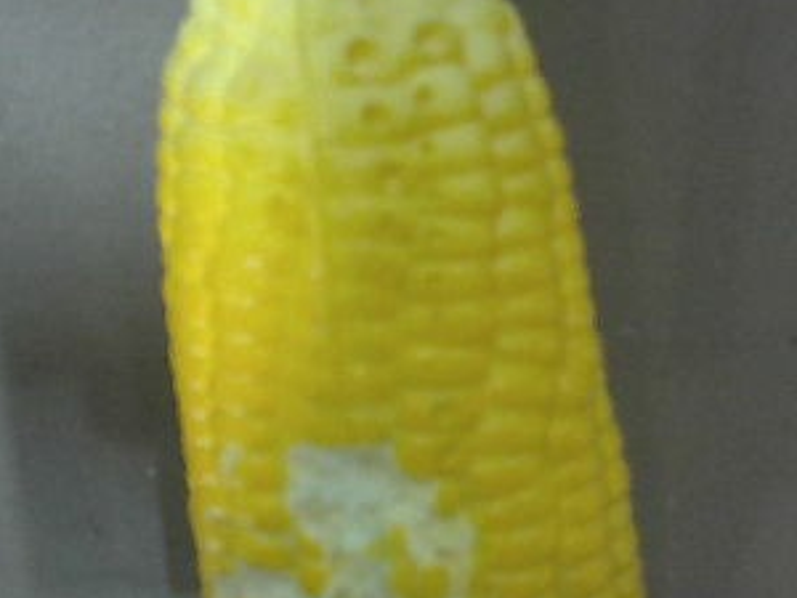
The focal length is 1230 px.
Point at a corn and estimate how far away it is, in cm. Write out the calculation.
Location: (423, 588)
Opposite edges: (171, 329), (584, 272)
Apparent size = sqrt((584 - 171)^2 + (329 - 272)^2) = 417 px
Actual size ≈ 4.2 cm
Depth = focal length * actual size / apparent size = 1230 * 4.2 / 417 = 12.4 cm
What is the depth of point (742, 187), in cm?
15.4
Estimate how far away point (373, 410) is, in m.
0.12
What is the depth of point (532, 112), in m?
0.12
